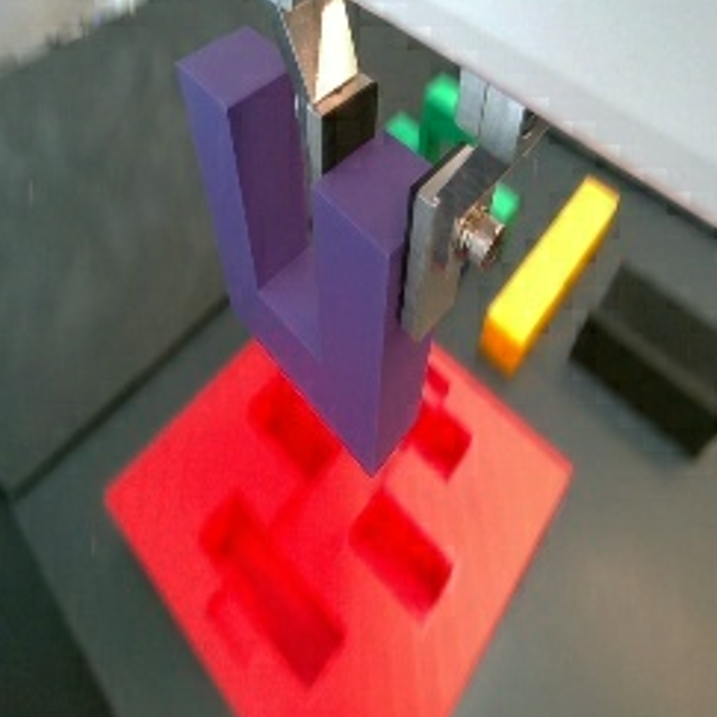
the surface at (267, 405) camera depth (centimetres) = 36.0
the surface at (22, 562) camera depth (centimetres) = 32.3
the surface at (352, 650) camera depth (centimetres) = 27.0
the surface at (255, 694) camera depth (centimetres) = 25.8
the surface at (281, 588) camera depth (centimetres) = 32.6
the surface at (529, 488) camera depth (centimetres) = 31.9
